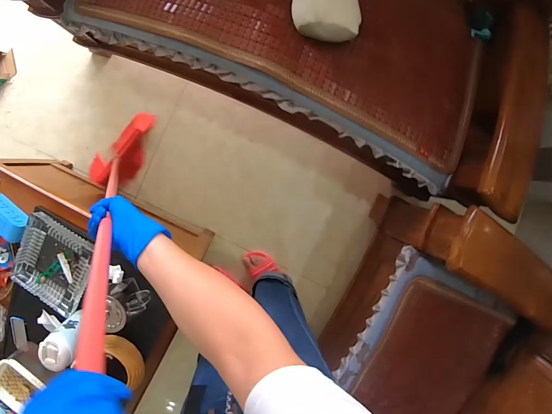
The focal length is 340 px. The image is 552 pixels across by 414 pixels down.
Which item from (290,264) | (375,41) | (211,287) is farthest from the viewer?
(290,264)

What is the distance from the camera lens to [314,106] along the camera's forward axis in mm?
761

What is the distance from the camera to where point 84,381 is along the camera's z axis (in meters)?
0.15

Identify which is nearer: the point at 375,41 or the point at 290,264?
the point at 375,41

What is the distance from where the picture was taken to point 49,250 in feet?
1.93

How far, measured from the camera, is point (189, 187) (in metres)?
1.16

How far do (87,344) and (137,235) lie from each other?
23.3cm

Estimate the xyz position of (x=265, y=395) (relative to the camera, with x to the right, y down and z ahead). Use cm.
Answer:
(-0.1, 14.8, 23.8)

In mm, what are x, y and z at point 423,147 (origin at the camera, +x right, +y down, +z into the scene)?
(369, -144, 762)

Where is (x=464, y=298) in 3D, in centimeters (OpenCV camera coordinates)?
(55.5, 24.0, 82.6)

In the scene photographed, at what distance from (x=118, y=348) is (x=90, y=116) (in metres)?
0.92

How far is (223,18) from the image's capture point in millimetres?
701

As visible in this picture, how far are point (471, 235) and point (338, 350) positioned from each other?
0.56m

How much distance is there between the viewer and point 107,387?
0.15 m

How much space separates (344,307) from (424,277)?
34.0 cm

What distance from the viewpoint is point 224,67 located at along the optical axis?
2.475ft

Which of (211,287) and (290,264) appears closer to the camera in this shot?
(211,287)

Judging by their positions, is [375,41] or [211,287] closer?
[211,287]

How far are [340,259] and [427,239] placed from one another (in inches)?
19.70

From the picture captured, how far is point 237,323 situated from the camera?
311mm

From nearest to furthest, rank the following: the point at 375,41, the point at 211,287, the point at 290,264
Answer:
the point at 211,287 → the point at 375,41 → the point at 290,264

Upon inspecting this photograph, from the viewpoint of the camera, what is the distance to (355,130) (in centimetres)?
77.7

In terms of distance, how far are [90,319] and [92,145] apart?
107.9cm
